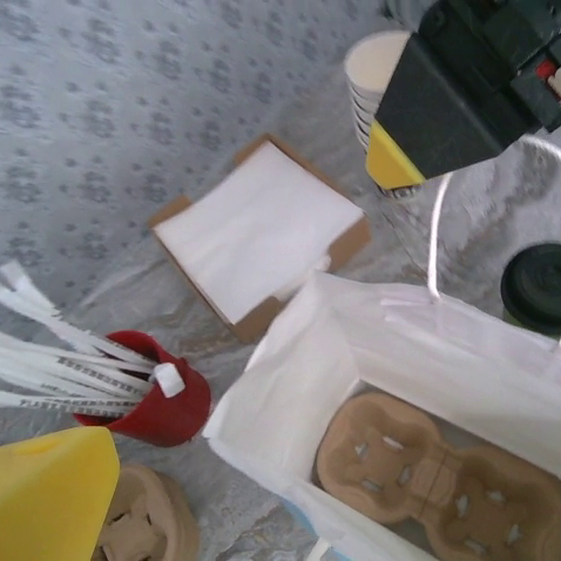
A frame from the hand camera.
<question>From the wrist camera view, is the bag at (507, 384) on the gripper's left side?</question>
<answer>No.</answer>
<question>Is the brown cup carrier at (484, 502) positioned less than 200 mm from the arm's fingertips?</question>
<answer>No.</answer>
<question>how much further does the gripper need to advance to be level with the bag</question>
<answer>Approximately 171 mm.</answer>
